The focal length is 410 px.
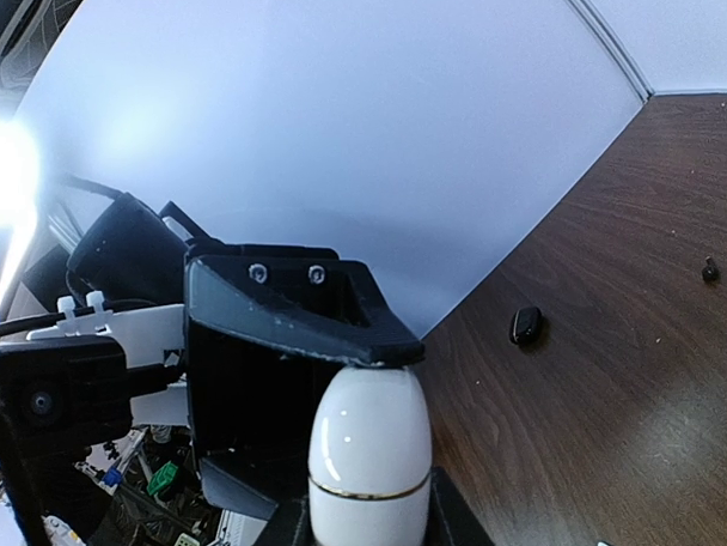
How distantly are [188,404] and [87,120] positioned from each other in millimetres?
732

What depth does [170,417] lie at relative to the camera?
146 millimetres

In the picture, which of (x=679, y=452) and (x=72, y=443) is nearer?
(x=72, y=443)

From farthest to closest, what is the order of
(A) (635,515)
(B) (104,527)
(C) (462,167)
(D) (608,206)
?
(B) (104,527)
(C) (462,167)
(D) (608,206)
(A) (635,515)

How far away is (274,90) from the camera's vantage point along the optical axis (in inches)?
24.37

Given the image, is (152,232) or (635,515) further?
(635,515)

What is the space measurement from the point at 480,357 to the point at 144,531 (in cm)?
244.7

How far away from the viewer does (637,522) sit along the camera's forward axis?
0.221m

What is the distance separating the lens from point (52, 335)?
11.0 centimetres

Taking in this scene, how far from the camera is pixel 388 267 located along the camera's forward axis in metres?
0.725

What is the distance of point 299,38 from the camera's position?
0.594 metres

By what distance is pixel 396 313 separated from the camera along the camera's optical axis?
2.475 ft

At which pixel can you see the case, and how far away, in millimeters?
(370,446), 65 millimeters

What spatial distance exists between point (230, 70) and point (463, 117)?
1.337 ft

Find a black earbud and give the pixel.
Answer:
(526, 326)

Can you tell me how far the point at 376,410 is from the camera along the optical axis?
7.1 cm

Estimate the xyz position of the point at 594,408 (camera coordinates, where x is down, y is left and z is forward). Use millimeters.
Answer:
(132, -224, 334)

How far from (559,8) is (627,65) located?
0.175m

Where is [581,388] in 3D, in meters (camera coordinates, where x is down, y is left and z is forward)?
(0.119, -0.224, 0.365)
